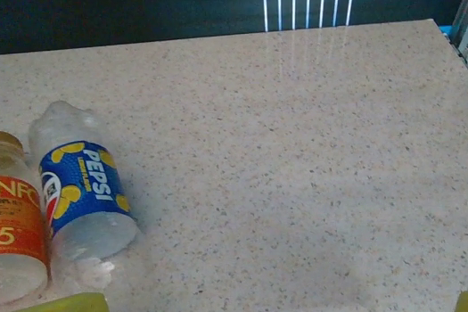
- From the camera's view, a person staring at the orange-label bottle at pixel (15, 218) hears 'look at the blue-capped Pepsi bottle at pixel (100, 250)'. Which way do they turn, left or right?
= right
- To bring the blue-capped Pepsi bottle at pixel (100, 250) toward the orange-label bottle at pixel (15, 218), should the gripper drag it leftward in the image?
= yes
